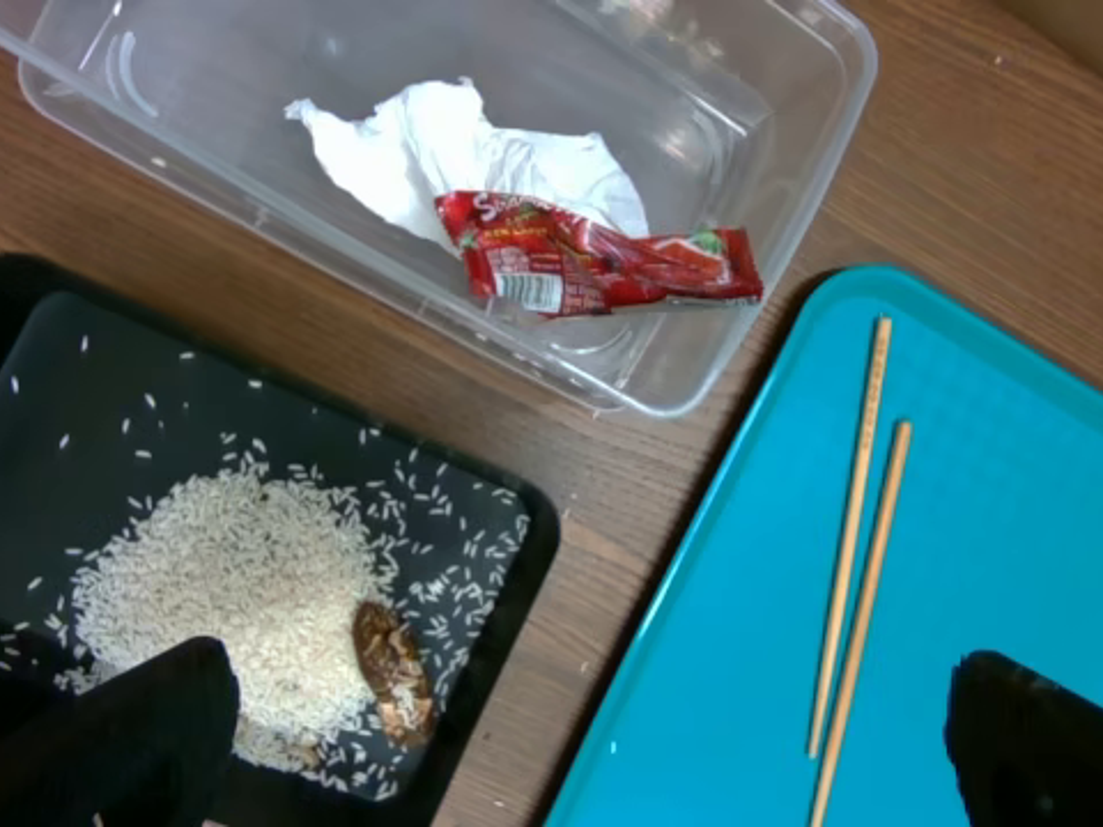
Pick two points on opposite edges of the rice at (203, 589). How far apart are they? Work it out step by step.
True span ≈ 12.1 cm
Opposite edges: (103, 549), (352, 649)
Span in the image = √((352 − 103)² + (649 − 549)²) = 268 px
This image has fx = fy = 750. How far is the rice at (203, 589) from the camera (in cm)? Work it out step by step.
Depth = focal length × true span ÷ span in the image = 750 × 12.1 ÷ 268 = 33.9 cm
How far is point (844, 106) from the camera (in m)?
0.299
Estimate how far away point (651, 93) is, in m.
0.385
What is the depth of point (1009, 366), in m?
0.423
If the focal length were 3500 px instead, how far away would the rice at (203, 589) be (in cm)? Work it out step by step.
Depth = focal length × true span ÷ span in the image = 3500 × 12.1 ÷ 268 = 158.0 cm
